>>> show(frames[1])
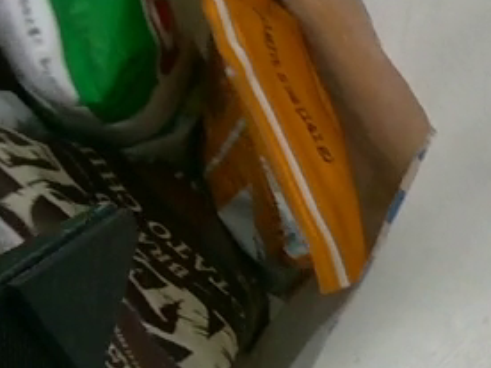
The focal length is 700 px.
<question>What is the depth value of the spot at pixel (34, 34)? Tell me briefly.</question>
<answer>The depth is 272 mm.</answer>
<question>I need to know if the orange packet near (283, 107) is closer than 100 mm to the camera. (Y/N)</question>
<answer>N.</answer>
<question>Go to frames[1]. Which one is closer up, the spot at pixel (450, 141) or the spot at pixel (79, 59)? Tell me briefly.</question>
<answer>The spot at pixel (79, 59) is nearer the lens.</answer>
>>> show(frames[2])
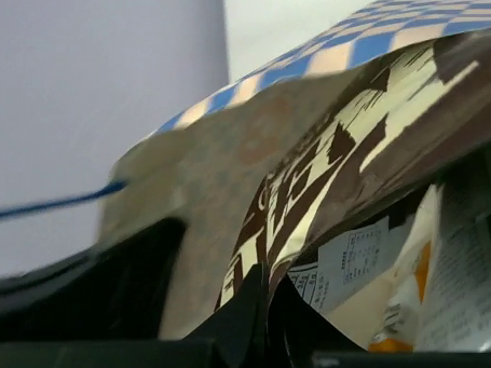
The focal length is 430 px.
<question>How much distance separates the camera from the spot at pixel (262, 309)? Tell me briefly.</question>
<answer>I'd say 98 mm.</answer>
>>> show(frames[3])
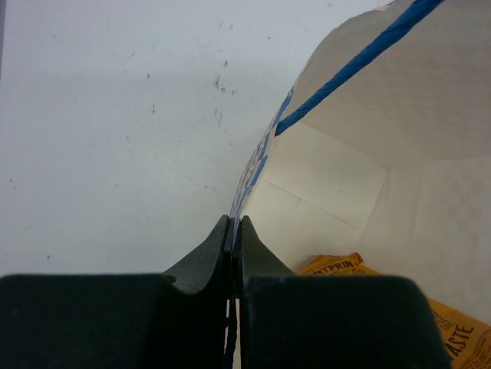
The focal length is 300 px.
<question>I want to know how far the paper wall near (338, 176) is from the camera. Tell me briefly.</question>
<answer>395 mm.</answer>
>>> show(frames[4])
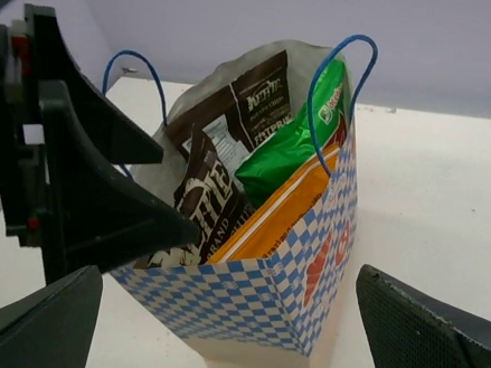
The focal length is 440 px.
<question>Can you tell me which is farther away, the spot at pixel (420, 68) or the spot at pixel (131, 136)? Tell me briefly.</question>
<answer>Farther: the spot at pixel (420, 68)</answer>
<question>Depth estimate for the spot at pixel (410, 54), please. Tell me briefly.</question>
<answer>About 740 mm.</answer>
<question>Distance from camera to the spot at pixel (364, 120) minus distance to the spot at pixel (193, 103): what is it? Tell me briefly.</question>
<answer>Roughly 300 mm farther from the camera.</answer>
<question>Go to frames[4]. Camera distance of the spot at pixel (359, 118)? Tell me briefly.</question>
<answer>The spot at pixel (359, 118) sits about 788 mm away.</answer>
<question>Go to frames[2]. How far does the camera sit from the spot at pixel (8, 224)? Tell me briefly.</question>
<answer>Roughly 531 mm from the viewpoint.</answer>
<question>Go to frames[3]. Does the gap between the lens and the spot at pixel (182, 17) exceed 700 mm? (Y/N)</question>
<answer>N.</answer>
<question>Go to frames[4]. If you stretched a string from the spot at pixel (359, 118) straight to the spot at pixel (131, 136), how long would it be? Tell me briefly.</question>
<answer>Around 564 mm, point to point.</answer>
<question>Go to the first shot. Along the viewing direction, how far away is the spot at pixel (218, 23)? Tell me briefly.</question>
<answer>The spot at pixel (218, 23) sits about 256 mm away.</answer>
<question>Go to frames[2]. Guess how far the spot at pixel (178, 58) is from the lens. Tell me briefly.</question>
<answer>That's 657 mm.</answer>
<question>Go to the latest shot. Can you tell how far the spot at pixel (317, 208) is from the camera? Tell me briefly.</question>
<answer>348 mm or so.</answer>
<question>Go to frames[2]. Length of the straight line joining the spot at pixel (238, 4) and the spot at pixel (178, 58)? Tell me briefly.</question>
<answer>I'd say 126 mm.</answer>
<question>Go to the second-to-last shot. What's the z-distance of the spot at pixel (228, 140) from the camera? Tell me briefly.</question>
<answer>About 399 mm.</answer>
